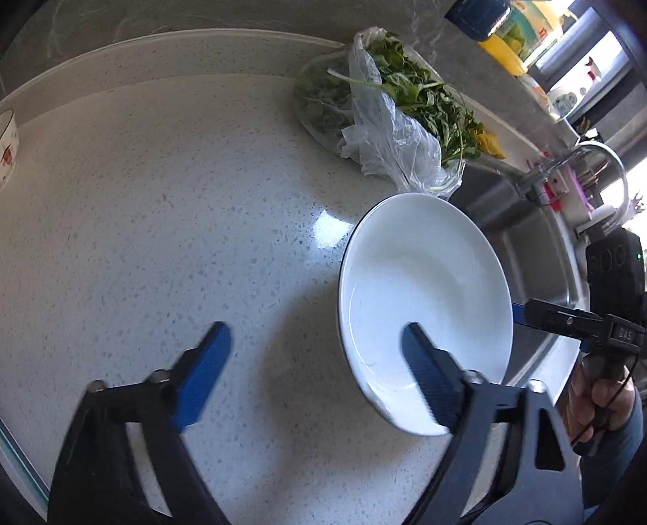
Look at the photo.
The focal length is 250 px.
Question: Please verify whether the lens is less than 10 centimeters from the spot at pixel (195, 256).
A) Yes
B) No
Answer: B

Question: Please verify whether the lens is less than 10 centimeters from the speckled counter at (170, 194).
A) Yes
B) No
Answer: B

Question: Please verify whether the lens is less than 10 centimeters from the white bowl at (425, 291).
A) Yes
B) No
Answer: B

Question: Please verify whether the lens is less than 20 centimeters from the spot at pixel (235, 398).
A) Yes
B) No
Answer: A

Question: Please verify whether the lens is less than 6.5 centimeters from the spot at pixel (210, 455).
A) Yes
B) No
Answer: B

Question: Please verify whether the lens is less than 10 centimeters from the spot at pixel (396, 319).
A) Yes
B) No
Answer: B

